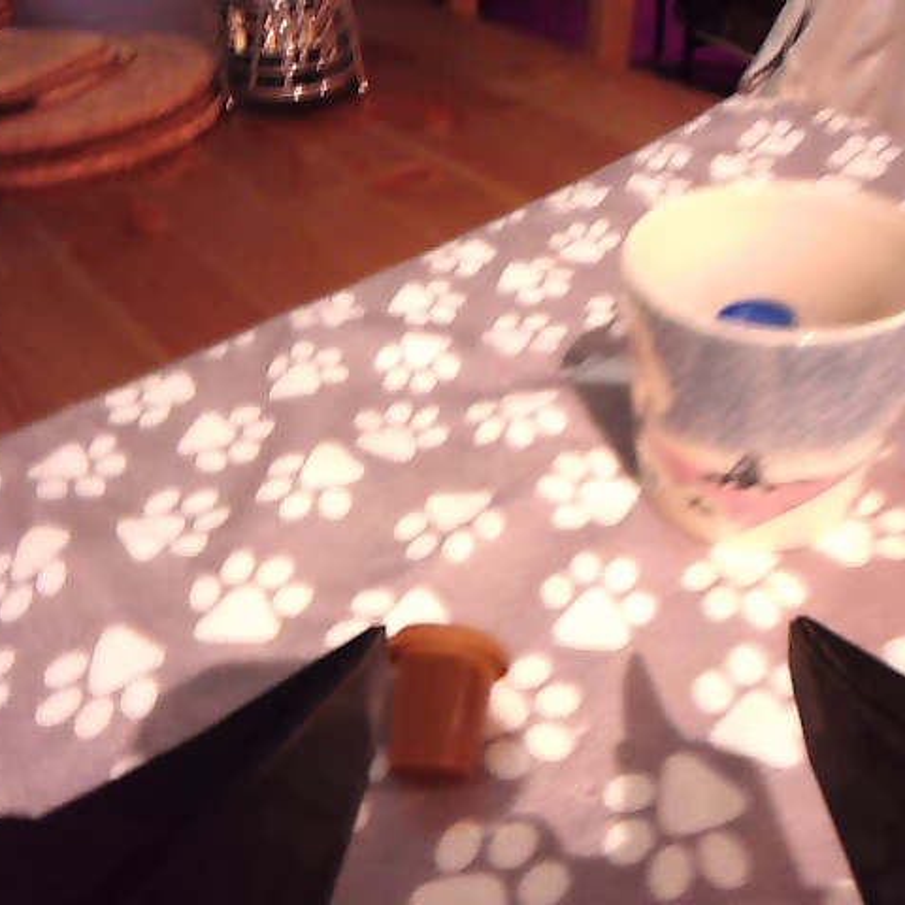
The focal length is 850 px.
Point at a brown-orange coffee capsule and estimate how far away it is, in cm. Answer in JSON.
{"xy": [445, 664], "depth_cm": 19.6}
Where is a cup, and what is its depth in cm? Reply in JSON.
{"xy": [760, 423], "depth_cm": 21.2}
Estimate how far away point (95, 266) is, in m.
0.395
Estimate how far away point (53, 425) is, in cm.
30.4
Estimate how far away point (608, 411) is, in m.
0.290
